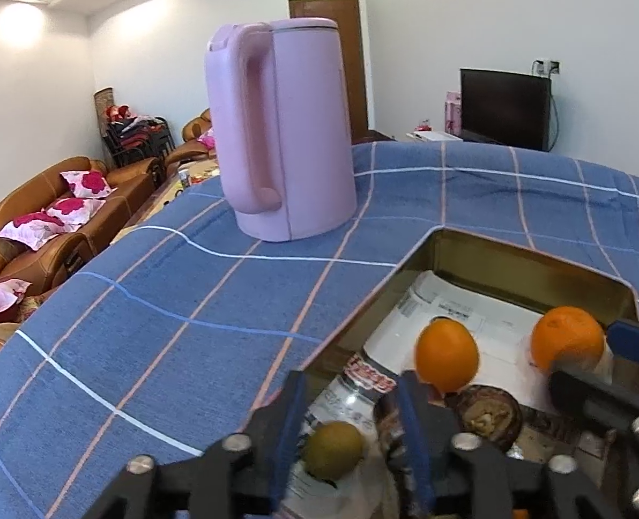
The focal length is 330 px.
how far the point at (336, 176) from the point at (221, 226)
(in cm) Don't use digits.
Fourteen centimetres.
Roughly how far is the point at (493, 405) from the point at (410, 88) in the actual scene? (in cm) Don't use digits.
Three hundred thirty-one centimetres.
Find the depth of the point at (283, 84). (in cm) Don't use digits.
Twenty-five centimetres.
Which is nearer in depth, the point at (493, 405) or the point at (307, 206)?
The point at (493, 405).
